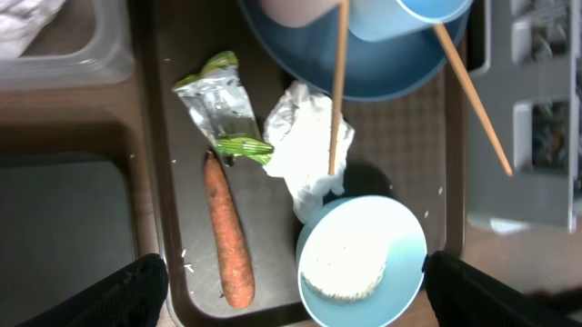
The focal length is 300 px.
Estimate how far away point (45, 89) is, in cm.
21.3
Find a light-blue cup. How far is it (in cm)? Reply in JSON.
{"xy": [375, 312], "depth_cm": 26.8}
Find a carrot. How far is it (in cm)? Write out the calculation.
Pixel: (237, 278)
Edges: (215, 155), (242, 307)
Span in the image = sqrt((242 - 215)**2 + (307 - 155)**2) = 154 px
Actual span ~ 12.8 cm
Distance from the camera = focal length * actual span / span in the image = 300 * 12.8 / 154 = 24.9 cm
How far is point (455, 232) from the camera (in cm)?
31.8
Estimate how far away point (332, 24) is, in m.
0.264
